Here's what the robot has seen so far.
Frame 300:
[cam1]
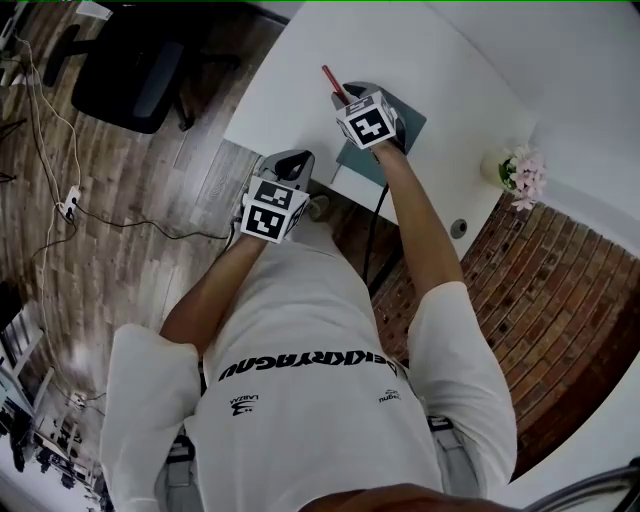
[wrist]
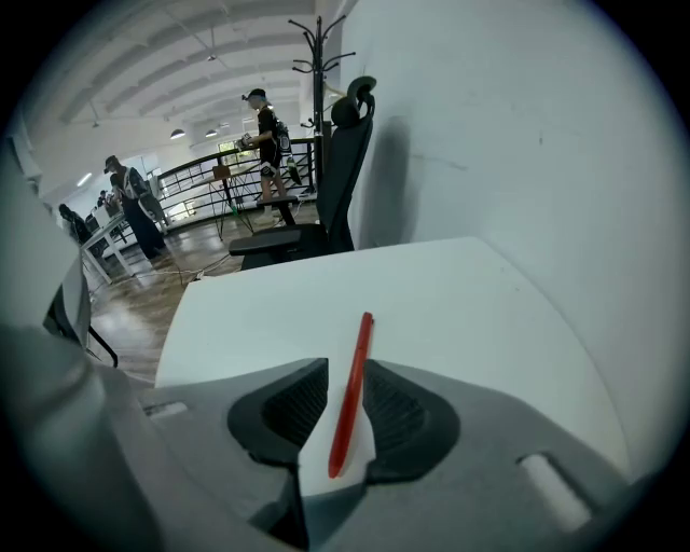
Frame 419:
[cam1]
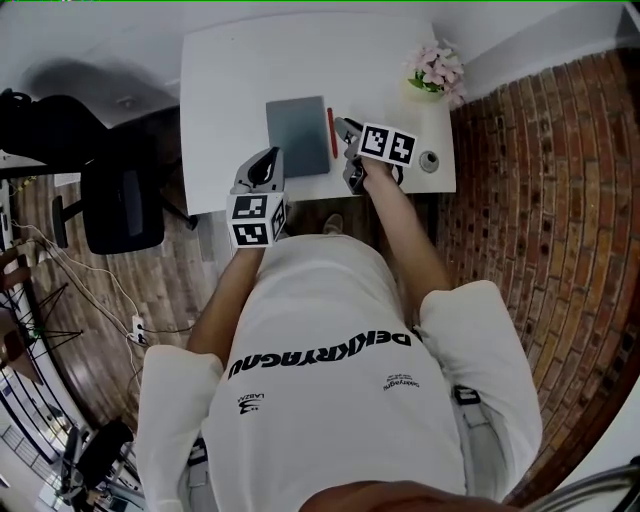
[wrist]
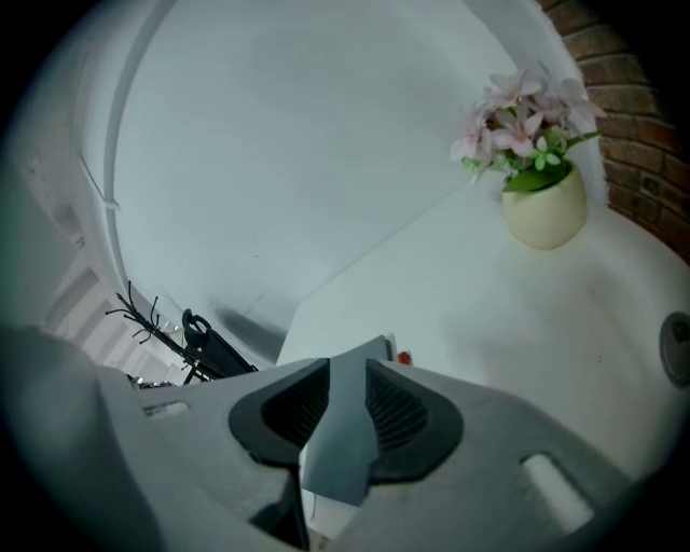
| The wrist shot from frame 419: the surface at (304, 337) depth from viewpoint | 45.5cm |
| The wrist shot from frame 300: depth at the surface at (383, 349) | 15.7cm |
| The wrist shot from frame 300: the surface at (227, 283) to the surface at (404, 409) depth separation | 16.2cm |
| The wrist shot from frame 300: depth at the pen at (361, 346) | 14.9cm |
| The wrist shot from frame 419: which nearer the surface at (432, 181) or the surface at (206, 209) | the surface at (432, 181) |
